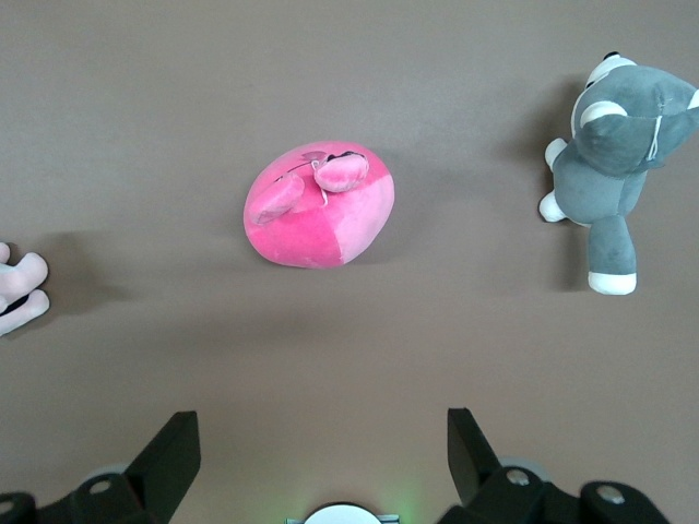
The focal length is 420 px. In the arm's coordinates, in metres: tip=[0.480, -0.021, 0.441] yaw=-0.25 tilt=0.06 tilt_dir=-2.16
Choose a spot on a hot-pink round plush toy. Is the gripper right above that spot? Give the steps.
Hot-pink round plush toy: pixel (319, 204)
Spot straight below the gripper: (346, 262)
Offset right in the picture ≈ -0.024 m
Offset up in the picture ≈ 0.071 m
Picture right, in the arm's axes = (cos(yaw), sin(yaw)) = (cos(-0.25), sin(-0.25)) = (0.969, -0.247)
Picture up, in the arm's axes = (-sin(yaw), cos(yaw)) = (0.247, 0.969)
Move = offset right × picture right + offset up × picture up = -0.024 × (0.969, -0.247) + 0.071 × (0.247, 0.969) = (-0.006, 0.075) m
Goal = tip + move = (0.480, -0.021) + (-0.006, 0.075) = (0.474, 0.054) m
Distance to move = √((-0.006)² + 0.075²) = 0.075 m
Lined up (within 0.02 m)? 0.075 ≥ 0.02, so no
